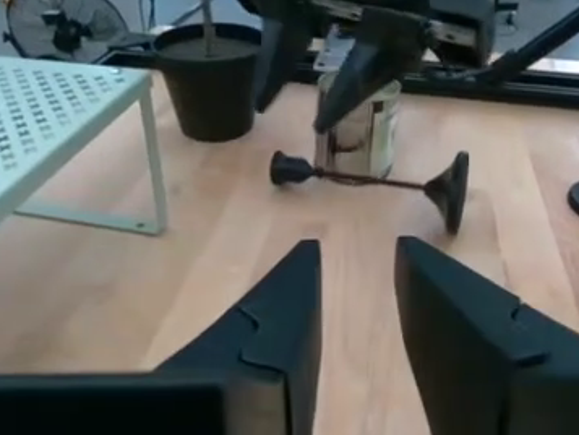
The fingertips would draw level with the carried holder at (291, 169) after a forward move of 36 cm.
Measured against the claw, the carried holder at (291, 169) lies left.
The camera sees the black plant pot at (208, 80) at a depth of 51 cm.
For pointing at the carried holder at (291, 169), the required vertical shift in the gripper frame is down.
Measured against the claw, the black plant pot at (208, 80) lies left.
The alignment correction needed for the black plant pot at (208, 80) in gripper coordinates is 10 cm left and 4 cm down.
